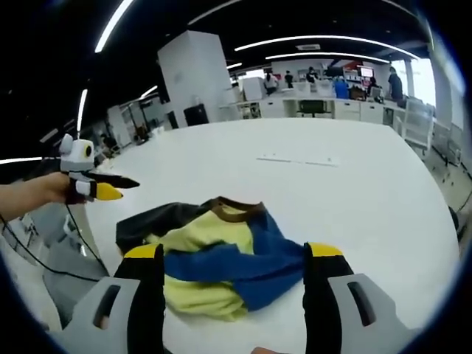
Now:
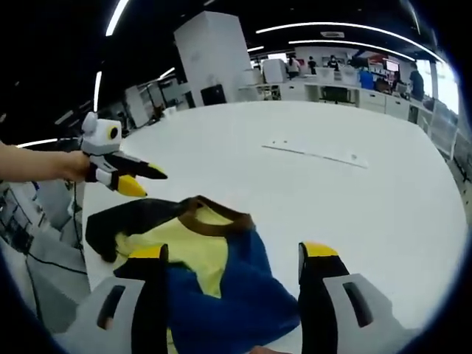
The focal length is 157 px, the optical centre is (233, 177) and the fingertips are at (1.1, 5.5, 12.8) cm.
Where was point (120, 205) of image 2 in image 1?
[150, 209]
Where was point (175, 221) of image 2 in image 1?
[209, 214]
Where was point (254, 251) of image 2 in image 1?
[271, 227]
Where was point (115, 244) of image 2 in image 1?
[146, 244]
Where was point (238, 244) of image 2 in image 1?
[257, 223]
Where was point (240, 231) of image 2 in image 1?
[257, 215]
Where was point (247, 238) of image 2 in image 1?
[264, 218]
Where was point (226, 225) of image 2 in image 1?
[244, 213]
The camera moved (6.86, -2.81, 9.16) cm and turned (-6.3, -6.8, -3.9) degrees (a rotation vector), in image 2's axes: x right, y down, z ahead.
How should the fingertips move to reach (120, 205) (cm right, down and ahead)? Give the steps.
Match in image 1: (150, 209)
Lens distortion: too large to triangulate
Estimated depth ≈ 24.4 cm
Right of the camera ≈ -22.0 cm
Down from the camera ≈ 5.5 cm
From the fingertips = (right, down, depth) − fingertips = (-22.0, 5.5, 24.4) − (1.1, 5.5, 12.8) = (-23.1, 0.0, 11.6) cm
Would closing now pinch that exact spot? no
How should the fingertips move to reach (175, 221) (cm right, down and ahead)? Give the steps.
Match in image 1: (209, 214)
Lens distortion: too large to triangulate
Estimated depth ≈ 20.5 cm
Right of the camera ≈ -8.1 cm
Down from the camera ≈ 6.3 cm
From the fingertips = (right, down, depth) − fingertips = (-8.1, 6.3, 20.5) − (1.1, 5.5, 12.8) = (-9.2, 0.8, 7.7) cm
Would closing now pinch that exact spot? no
